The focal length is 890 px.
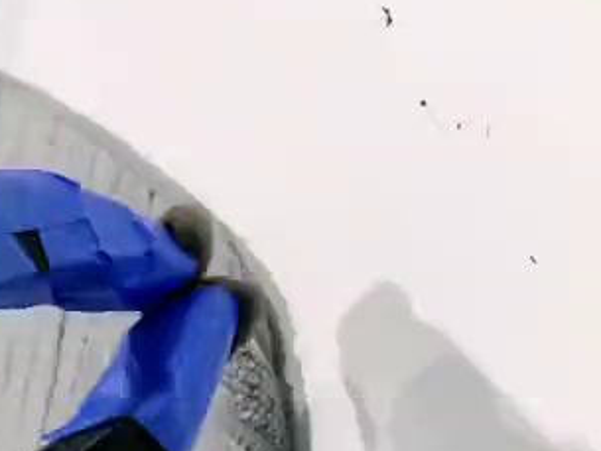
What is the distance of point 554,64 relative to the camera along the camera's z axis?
0.12 meters

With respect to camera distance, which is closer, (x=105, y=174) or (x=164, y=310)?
(x=164, y=310)

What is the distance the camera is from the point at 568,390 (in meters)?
0.11

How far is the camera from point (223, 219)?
0.19 meters

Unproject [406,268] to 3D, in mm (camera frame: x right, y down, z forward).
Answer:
(17, 7, 141)

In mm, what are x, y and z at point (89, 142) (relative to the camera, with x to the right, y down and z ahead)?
(-64, -25, 269)

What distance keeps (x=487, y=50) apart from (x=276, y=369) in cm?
7.3

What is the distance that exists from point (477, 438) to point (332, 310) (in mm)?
40

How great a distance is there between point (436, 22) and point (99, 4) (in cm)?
16.4

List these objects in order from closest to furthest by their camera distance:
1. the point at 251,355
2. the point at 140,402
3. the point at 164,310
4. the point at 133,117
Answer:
the point at 140,402 → the point at 164,310 → the point at 251,355 → the point at 133,117

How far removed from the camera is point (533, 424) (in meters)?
0.12

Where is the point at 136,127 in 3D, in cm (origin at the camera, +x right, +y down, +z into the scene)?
(-4.4, -2.7, 23.9)

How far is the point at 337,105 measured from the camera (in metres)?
0.16

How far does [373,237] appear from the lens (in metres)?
0.15

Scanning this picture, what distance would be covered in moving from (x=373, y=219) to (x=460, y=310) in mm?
26

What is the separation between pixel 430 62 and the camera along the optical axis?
0.464 ft

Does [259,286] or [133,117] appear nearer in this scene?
[259,286]

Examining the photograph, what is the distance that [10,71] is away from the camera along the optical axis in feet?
1.16

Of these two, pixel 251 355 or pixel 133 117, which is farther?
pixel 133 117

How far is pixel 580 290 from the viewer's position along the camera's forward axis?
113mm

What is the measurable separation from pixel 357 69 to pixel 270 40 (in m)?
0.03

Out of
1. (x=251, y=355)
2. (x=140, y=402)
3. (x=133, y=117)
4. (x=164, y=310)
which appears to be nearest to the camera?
(x=140, y=402)

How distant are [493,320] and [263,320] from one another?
0.06m
